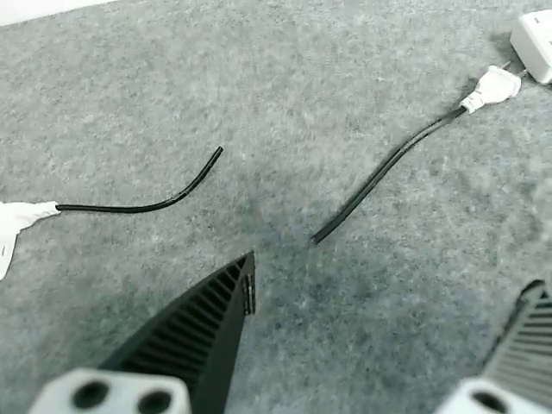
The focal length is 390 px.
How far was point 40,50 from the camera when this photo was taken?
0.384m

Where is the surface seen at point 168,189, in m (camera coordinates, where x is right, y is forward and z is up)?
(-0.073, 0.265, 0.012)

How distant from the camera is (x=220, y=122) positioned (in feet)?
0.946

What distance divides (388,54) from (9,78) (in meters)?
0.344

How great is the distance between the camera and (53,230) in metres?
0.263

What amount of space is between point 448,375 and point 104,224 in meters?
0.218

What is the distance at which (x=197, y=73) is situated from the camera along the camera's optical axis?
1.059 feet

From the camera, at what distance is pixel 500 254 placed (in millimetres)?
203

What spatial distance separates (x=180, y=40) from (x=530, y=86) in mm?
279

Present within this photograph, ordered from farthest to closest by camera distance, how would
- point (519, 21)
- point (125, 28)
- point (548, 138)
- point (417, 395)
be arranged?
point (125, 28)
point (519, 21)
point (548, 138)
point (417, 395)

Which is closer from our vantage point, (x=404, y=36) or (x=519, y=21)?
(x=519, y=21)

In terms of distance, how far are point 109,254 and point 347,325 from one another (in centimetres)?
15.1

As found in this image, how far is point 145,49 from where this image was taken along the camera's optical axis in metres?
0.353

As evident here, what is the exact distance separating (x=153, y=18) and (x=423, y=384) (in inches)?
14.84

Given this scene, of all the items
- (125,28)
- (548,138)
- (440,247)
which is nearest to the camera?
(440,247)

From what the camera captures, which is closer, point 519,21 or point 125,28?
point 519,21

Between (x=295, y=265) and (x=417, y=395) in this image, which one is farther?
(x=295, y=265)

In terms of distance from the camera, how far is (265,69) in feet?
1.020

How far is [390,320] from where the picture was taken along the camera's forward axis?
0.196 m

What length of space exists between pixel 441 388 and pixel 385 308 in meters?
0.042

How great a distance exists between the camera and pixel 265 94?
0.970ft

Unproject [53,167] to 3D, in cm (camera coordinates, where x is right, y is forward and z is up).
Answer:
(-16.7, 29.4, 3.0)

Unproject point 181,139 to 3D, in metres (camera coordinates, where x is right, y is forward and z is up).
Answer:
(-0.069, 0.287, 0.050)
